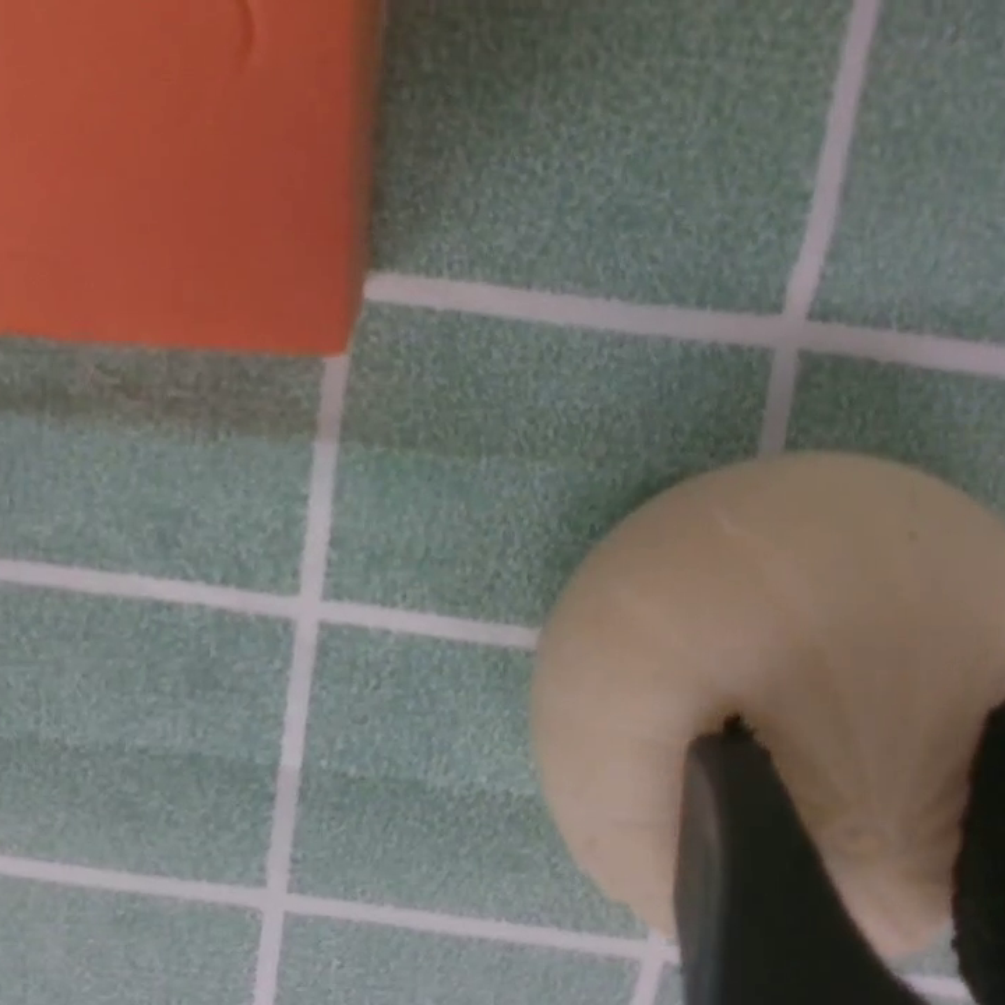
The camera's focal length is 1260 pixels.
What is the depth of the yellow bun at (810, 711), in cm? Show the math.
Actual size ≈ 4.3 cm
Endpoints: (586, 559), (960, 814)
Size in the image = √((960 − 586)² + (814 − 559)²) = 453 px
Distance = focal length × actual size / size in the image = 1260 × 4.3 / 453 = 12.0 cm
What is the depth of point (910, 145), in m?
0.13
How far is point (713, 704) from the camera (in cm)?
12.1
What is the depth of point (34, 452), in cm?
14.8
